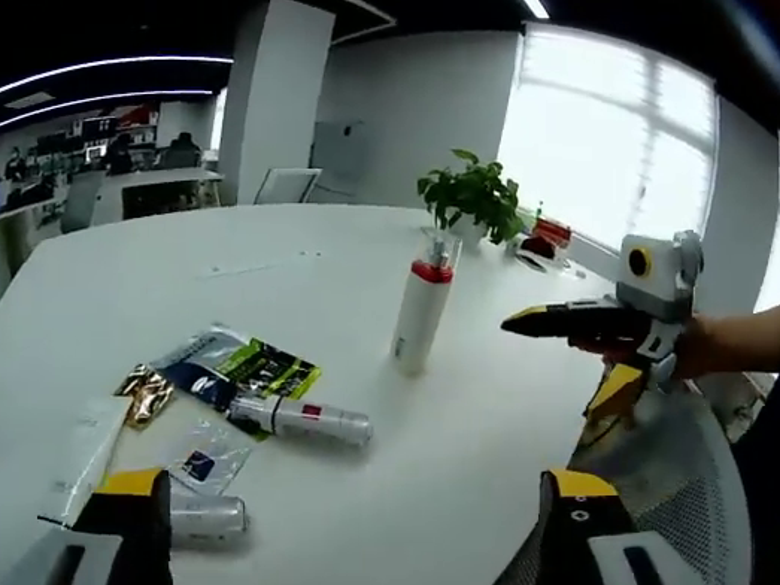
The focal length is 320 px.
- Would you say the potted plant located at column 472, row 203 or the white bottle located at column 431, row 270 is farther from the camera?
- the potted plant
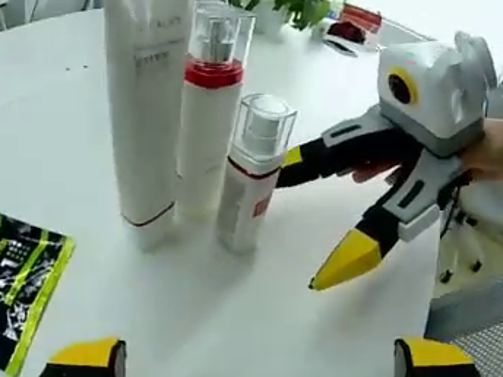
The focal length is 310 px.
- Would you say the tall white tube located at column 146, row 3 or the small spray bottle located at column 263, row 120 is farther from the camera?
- the small spray bottle
